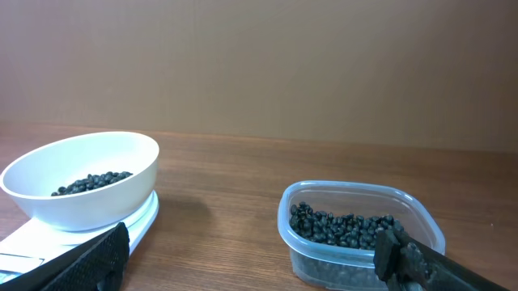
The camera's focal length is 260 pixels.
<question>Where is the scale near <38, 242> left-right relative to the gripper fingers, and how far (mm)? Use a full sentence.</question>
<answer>To line the gripper up with the scale near <38, 242>, it needs to move 252 mm to the left.</answer>
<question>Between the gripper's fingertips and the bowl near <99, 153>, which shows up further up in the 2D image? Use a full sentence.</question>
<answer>The bowl near <99, 153> is further up in the 2D image.</answer>
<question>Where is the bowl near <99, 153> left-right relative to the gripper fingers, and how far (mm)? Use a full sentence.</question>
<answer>To line the gripper up with the bowl near <99, 153>, it needs to move 238 mm to the left.</answer>
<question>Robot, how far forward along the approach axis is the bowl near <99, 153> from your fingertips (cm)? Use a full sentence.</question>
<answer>To be level with the bowl near <99, 153>, the gripper must still advance 28.0 cm.</answer>
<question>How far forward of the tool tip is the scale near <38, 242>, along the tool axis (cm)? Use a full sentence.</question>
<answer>The forward offset of the scale near <38, 242> from the gripper's fingertips along the approach axis is 15.2 cm.</answer>
